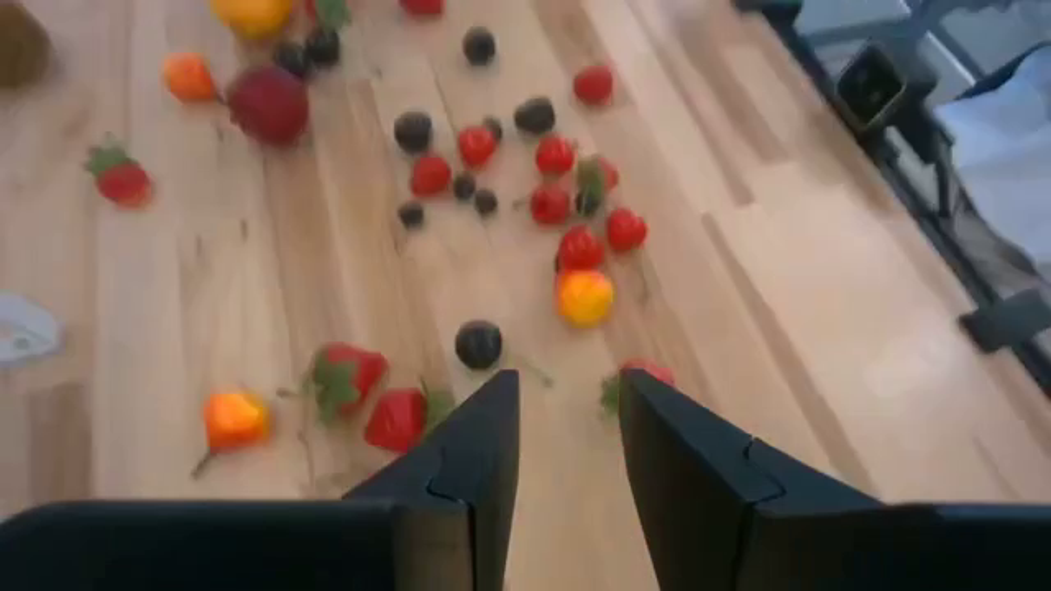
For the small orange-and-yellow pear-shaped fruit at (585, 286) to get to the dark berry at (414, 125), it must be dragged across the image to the left.
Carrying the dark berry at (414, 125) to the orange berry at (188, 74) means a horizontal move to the left in the frame.
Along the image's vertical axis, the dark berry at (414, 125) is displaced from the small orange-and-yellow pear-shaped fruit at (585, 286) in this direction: up.
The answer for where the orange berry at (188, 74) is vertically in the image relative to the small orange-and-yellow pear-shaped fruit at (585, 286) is up.
